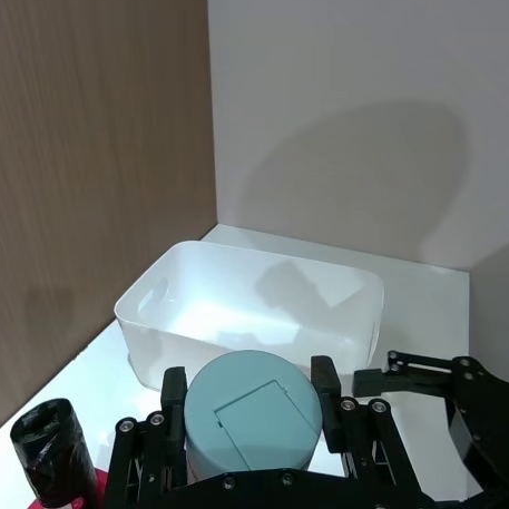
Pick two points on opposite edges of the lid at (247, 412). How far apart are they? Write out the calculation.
True size ≈ 5.1 cm
Edges: (185, 420), (318, 404)
Apparent size = sqrt((318 - 185)^2 + (420 - 404)^2) = 134 px
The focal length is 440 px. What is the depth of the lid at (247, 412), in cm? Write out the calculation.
Distance = focal length * true size / apparent size = 440 * 5.1 / 134 = 16.7 cm
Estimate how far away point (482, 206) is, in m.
0.713
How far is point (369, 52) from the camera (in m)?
0.682
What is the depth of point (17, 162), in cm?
47.4
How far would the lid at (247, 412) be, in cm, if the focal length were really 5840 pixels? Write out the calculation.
Distance = focal length * true size / apparent size = 5840 * 5.1 / 134 = 222.3 cm
